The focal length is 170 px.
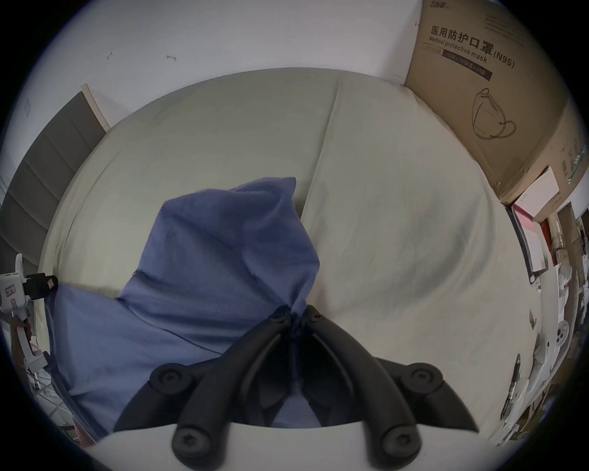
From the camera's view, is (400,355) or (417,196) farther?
(417,196)

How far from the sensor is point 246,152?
0.19 m

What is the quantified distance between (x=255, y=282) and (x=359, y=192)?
0.418 feet

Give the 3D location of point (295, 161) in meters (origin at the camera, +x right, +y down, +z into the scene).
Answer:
(0.001, -0.082, 0.182)

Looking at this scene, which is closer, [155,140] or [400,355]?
[400,355]

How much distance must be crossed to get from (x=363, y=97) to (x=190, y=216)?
0.40m

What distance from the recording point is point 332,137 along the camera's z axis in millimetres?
203

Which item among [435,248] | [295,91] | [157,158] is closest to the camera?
[435,248]

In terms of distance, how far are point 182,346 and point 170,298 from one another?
4.3cm

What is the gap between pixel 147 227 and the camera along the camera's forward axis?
15.1cm

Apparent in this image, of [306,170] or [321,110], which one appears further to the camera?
[321,110]

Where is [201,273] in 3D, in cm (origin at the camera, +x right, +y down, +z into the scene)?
(-7.6, 3.1, 12.8)

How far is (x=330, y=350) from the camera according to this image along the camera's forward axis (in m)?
0.06

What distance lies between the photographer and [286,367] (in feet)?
0.24

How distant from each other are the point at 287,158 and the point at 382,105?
0.933ft

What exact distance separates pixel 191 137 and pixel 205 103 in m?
0.17

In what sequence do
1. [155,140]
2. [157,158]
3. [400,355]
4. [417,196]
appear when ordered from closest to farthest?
1. [400,355]
2. [417,196]
3. [157,158]
4. [155,140]

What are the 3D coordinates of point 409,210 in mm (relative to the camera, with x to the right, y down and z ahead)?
(119, -27, 154)

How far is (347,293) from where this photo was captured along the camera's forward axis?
12.3 centimetres

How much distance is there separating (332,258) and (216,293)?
3.77 inches

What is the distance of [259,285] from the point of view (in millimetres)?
125

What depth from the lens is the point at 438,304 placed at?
0.371ft

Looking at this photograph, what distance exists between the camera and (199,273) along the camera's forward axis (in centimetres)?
12.8
